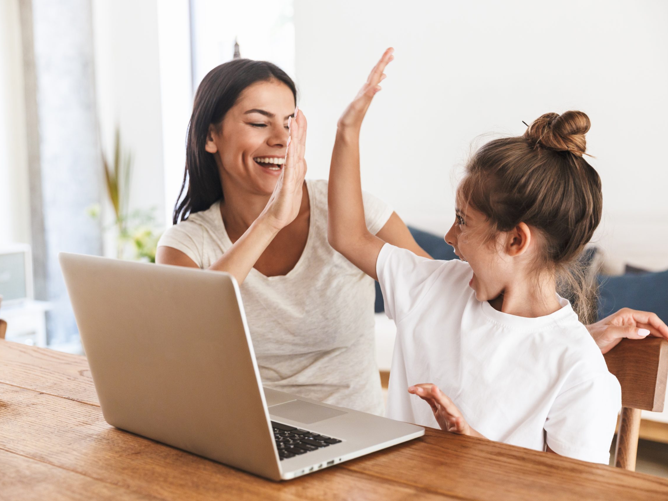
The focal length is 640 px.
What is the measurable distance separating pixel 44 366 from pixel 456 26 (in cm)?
294

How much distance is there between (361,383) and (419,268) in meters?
0.34

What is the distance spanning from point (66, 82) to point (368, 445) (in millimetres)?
3876

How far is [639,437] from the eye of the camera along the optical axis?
8.55ft

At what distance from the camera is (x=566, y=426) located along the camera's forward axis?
3.03 feet

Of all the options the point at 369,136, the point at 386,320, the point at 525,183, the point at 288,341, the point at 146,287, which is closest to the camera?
the point at 146,287

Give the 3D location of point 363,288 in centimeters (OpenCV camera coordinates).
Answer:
(7, 9, 148)

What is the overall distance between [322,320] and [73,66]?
332 cm

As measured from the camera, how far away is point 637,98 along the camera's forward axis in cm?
310

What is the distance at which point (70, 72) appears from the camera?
4.00 meters

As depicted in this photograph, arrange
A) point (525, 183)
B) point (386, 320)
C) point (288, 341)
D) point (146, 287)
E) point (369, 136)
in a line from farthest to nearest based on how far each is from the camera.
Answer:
1. point (369, 136)
2. point (386, 320)
3. point (288, 341)
4. point (525, 183)
5. point (146, 287)

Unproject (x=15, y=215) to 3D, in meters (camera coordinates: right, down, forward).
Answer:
(-1.95, -0.22, 3.94)

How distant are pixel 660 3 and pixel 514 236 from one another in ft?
8.40

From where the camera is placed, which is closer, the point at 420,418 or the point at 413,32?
the point at 420,418

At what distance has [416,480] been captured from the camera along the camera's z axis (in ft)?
2.22

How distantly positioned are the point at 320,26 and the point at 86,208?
1.89 meters

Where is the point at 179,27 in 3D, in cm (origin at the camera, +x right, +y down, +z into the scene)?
(-104, -149, 431)

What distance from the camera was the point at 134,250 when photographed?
4.10m

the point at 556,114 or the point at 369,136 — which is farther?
the point at 369,136

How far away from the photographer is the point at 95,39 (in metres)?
4.08

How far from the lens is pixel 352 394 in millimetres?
1415

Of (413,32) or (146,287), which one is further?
(413,32)

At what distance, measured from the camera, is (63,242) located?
4081 millimetres
